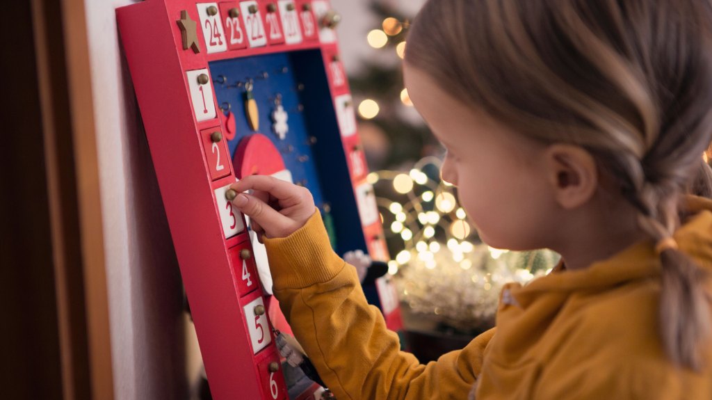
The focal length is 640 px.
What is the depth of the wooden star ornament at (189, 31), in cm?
68.0
